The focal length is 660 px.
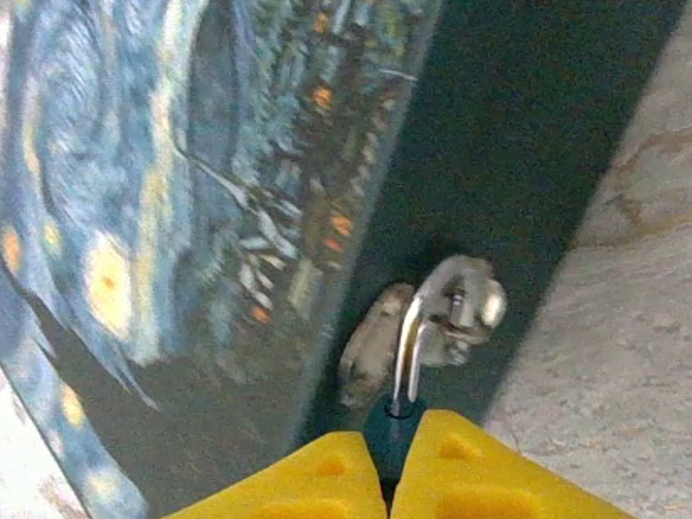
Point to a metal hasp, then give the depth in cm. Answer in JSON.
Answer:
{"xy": [457, 302], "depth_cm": 10.2}

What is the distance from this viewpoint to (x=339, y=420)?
10.2 centimetres

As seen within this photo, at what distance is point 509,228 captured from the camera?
0.115 m

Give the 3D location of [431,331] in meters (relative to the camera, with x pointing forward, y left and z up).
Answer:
(0.100, -0.013, -0.011)

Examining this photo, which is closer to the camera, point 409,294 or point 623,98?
point 409,294

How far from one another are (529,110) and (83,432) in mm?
127

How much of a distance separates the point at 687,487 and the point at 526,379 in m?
0.041

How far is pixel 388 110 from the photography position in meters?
0.081

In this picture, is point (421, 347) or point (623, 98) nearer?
point (421, 347)

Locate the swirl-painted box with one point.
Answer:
(175, 96)

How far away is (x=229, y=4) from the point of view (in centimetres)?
9.9

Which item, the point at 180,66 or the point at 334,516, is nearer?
the point at 334,516

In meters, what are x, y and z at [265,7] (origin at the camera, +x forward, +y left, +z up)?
(0.094, 0.012, 0.037)

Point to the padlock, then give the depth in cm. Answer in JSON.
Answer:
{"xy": [386, 422], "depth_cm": 9.4}

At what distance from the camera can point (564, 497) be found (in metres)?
0.071

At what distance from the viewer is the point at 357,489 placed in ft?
0.247

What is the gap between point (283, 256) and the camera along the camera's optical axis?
0.316ft

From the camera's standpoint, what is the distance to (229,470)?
0.112m

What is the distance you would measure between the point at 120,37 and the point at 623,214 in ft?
0.359
